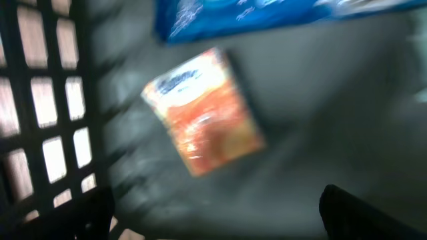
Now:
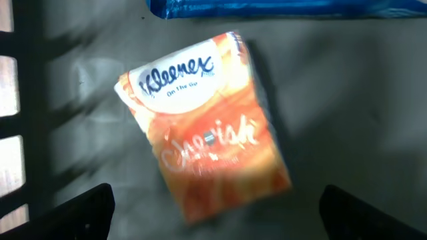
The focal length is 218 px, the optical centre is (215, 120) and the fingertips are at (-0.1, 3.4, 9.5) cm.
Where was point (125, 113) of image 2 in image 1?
[148, 110]
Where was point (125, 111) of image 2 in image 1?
[147, 108]
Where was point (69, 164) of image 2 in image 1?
[115, 147]
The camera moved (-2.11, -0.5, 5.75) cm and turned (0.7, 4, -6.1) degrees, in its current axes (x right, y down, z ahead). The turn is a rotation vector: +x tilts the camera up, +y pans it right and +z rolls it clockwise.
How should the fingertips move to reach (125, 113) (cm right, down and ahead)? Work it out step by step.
Same point in image 1: (148, 110)
Lens distortion: small
Without the rotation = (148, 110) rotated by (-0.7, -4, 6.1) degrees = (132, 104)
Shift in y = 104 - 113 = -9 px, too small to triangulate
Depth by eye ≈ 11.1 cm
Right of the camera = (x - centre x) · depth / focal length = (125 - 215) · 11.1 / 218 = -4.6 cm
Down from the camera = (y - centre y) · depth / focal length = (113 - 120) · 11.1 / 218 = -0.4 cm
From the fingertips = (right, down, depth) - fingertips = (-4.6, -0.4, 11.1) - (-0.1, 3.4, 9.5) = (-4.5, -3.8, 1.6) cm
Between the fingers? no
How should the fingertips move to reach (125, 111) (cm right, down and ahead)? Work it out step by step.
Same point in image 1: (147, 108)
Lens distortion: small
Without the rotation = (147, 108) rotated by (-0.7, -4, 6.1) degrees = (132, 102)
Shift in y = 102 - 111 = -9 px, too small to triangulate
Depth by eye ≈ 11.1 cm
Right of the camera = (x - centre x) · depth / focal length = (125 - 215) · 11.1 / 218 = -4.6 cm
Down from the camera = (y - centre y) · depth / focal length = (111 - 120) · 11.1 / 218 = -0.5 cm
From the fingertips = (right, down, depth) - fingertips = (-4.6, -0.5, 11.1) - (-0.1, 3.4, 9.5) = (-4.5, -3.9, 1.6) cm
Between the fingers? no
